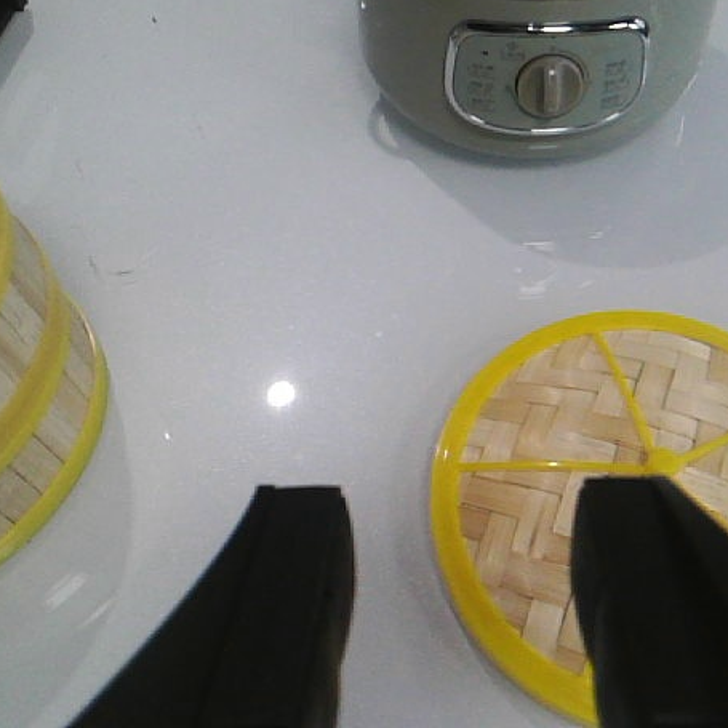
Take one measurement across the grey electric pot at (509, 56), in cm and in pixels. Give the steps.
Real size: about 22.0 cm
Edges: (367, 59), (698, 59)
Size in pixels = 698 - 367 = 331 px
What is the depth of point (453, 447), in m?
0.410
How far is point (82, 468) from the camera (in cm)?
42.2
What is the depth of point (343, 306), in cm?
48.8
